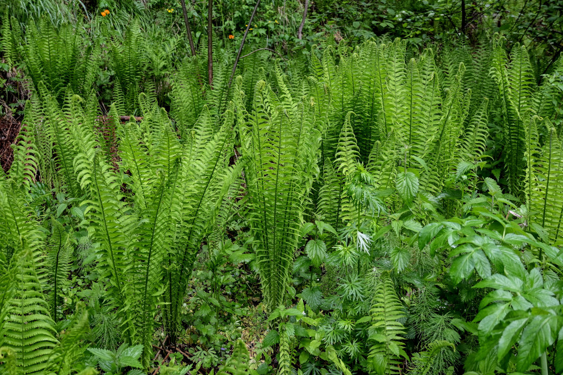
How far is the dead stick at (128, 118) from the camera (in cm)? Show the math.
Opposite edges: (120, 118), (143, 118)
Real span ~ 21.7 cm
Span in pixels = 143 - 120 = 23 px
Focal length ~ 400 px
Distance from the camera = focal length * real span / span in pixels = 400 * 21.7 / 23 = 377.4 cm
